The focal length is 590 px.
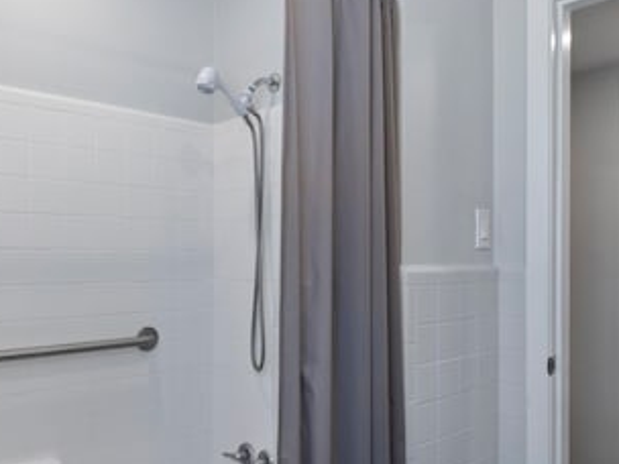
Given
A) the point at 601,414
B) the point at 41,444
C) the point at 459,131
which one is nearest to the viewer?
the point at 41,444

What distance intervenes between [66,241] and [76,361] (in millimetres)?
368

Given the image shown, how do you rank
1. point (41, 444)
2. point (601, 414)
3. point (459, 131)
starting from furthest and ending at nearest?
1. point (601, 414)
2. point (459, 131)
3. point (41, 444)

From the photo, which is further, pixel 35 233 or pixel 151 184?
pixel 151 184

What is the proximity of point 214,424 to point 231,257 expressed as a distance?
0.60 metres

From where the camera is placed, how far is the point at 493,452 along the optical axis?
1.96 meters

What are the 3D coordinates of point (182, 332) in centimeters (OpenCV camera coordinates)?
(-45, 35, 198)

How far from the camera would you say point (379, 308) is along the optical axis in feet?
4.85

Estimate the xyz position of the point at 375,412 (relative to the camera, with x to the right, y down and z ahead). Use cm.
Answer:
(15, 44, 145)

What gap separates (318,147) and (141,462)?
1196 millimetres

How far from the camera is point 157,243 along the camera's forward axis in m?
1.94

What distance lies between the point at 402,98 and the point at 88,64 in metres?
0.96

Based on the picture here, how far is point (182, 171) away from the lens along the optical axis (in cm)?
203

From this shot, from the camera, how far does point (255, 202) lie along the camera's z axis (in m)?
1.95

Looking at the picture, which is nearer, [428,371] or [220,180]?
[428,371]

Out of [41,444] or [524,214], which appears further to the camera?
[524,214]

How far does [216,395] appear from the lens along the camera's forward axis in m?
2.06

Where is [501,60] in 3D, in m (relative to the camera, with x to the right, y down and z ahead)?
(0.60, -0.55, 2.03)

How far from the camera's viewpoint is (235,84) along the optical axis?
6.75 feet

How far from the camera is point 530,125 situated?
1.95m

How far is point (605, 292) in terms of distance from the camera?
317cm

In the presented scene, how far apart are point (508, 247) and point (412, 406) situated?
0.65m

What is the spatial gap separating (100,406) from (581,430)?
8.41 feet
